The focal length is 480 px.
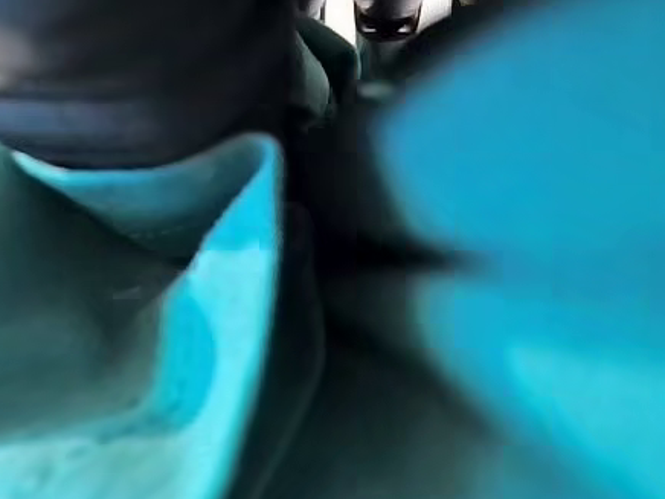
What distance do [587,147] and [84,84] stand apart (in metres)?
0.075

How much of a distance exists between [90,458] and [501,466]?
61 millimetres

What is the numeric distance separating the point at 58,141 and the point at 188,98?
0.081 ft

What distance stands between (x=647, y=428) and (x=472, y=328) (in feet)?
0.077

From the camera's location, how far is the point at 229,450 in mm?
72

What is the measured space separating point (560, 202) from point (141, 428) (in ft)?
0.240

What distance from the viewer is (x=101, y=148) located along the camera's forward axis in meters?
0.086

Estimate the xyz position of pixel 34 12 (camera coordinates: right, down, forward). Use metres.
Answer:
(-0.040, -0.032, 0.064)

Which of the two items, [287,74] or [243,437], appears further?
[287,74]

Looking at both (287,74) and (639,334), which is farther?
(287,74)

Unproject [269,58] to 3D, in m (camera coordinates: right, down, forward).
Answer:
(-0.012, -0.035, 0.087)

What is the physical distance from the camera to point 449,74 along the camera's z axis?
2.80 inches

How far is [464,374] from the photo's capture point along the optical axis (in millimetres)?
65

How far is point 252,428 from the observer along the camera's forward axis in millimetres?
75

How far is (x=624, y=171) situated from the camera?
0.063 meters

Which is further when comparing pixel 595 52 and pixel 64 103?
pixel 64 103

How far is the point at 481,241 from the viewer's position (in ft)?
0.229

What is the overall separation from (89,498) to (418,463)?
0.155 feet

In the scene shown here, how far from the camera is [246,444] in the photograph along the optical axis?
2.91 inches

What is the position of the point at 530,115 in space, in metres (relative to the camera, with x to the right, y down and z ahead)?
(0.027, -0.018, 0.065)

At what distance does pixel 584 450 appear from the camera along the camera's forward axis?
2.29 inches
